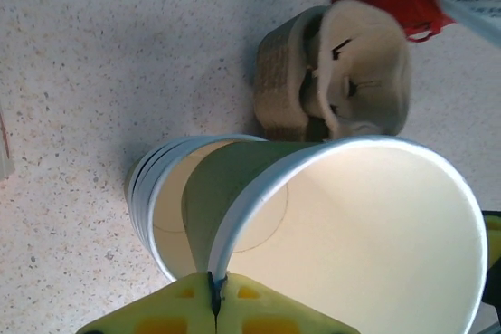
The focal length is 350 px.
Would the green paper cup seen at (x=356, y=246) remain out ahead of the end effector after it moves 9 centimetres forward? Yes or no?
No

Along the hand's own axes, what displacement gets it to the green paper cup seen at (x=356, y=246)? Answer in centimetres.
5.8 centimetres to the right, 2.4 centimetres down, 4.8 centimetres forward

